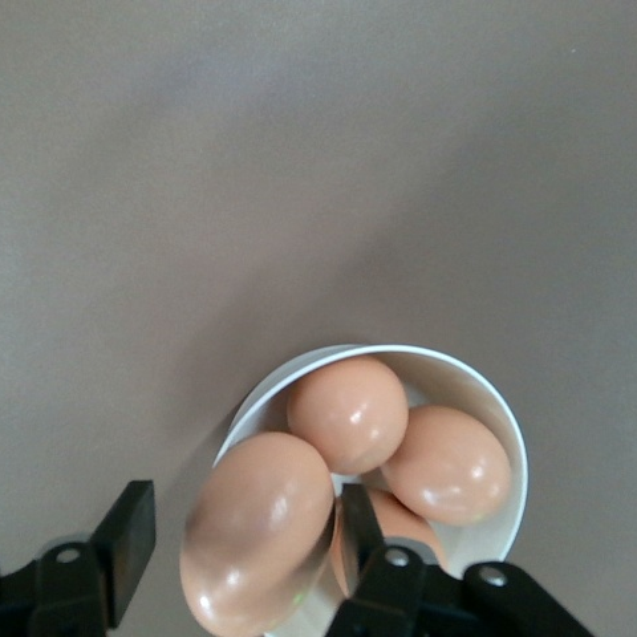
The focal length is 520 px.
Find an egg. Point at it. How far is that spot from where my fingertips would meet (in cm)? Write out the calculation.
Where the fingertips would meet: pixel (250, 507), depth ≈ 16.4 cm
Egg: pixel (348, 408), depth ≈ 16.8 cm
Ahead = object depth - fingertip depth = 16.8 - 16.4 = 0.4 cm
Right of the fingertips ≈ 3.2 cm
Down from the fingertips ≈ -3.1 cm
Straight-line distance = √(ahead² + right² + down²) = √(0.4² + 3.2² + (-3.1)²) = 4.5 cm
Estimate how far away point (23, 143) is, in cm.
17.4
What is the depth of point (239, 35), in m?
0.18
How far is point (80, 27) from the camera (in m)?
0.17
